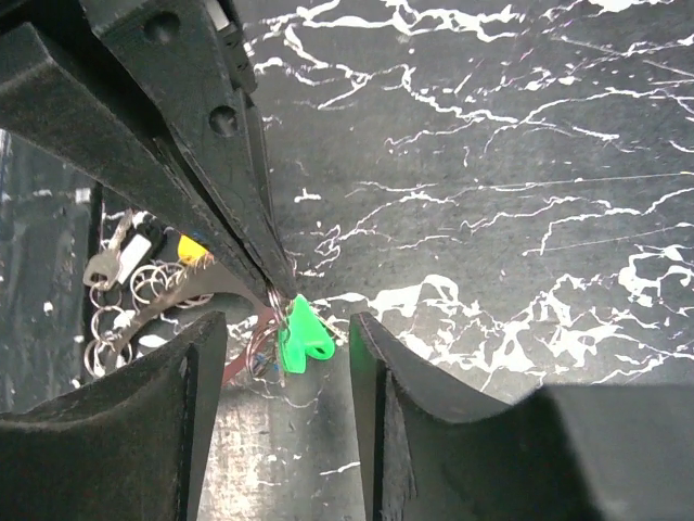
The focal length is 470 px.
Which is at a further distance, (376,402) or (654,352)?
(654,352)

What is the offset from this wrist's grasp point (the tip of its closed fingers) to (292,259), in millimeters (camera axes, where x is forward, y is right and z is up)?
(133, -14, 19)

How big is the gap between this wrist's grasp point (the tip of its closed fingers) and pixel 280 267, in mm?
28

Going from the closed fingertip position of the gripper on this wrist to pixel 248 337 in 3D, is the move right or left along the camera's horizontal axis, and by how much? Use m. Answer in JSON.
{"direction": "left", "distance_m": 0.037}

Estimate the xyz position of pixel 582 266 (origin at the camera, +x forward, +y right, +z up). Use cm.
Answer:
(28.2, 13.6, -0.4)

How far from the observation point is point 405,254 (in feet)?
0.928

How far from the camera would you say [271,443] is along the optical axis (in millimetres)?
254

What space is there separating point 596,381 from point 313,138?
21.8cm

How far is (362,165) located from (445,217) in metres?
0.060

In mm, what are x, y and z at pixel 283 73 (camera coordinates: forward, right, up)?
(314, -43, 126)

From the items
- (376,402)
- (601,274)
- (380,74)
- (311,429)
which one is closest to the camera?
(376,402)

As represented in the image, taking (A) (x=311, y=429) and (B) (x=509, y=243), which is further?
(B) (x=509, y=243)

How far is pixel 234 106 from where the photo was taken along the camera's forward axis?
12.4 centimetres

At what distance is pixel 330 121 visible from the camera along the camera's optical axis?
30.5 cm

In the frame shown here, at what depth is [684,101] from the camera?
310 mm

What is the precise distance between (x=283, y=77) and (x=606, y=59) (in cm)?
21.1

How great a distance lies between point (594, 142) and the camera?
0.302 meters

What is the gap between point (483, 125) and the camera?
305mm

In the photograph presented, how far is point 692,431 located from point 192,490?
10.1cm

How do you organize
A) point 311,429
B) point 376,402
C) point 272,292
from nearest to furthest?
1. point 376,402
2. point 272,292
3. point 311,429

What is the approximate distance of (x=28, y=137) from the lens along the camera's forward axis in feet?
0.333

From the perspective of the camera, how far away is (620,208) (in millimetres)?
291

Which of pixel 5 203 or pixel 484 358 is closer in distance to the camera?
pixel 484 358

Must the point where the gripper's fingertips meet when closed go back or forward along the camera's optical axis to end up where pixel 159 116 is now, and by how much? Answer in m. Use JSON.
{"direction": "back", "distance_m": 0.021}

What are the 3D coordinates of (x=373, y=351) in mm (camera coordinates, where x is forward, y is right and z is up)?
(106, 6, -20)

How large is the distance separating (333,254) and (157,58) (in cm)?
18.8

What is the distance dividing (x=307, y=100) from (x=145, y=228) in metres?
0.133
